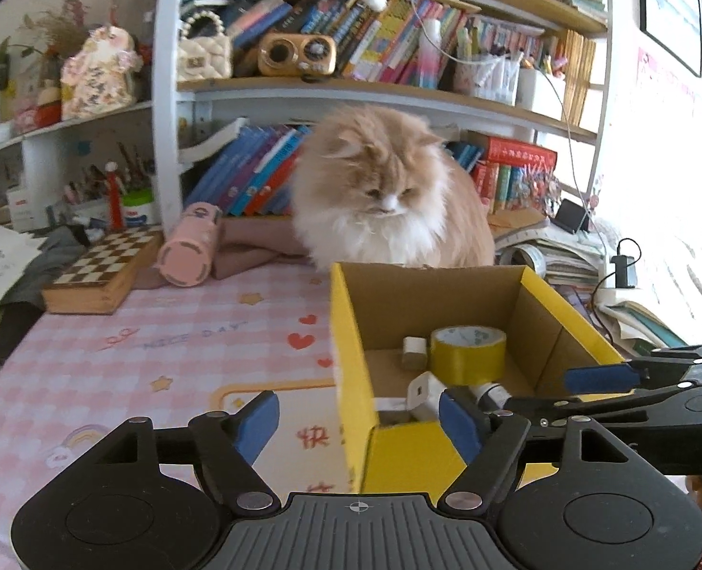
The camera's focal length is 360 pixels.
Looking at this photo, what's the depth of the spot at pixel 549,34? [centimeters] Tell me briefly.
Depth: 60.1 cm.
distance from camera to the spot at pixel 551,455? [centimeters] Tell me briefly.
That's 7.5 cm.
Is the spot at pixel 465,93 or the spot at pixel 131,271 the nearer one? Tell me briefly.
The nearer one is the spot at pixel 131,271.
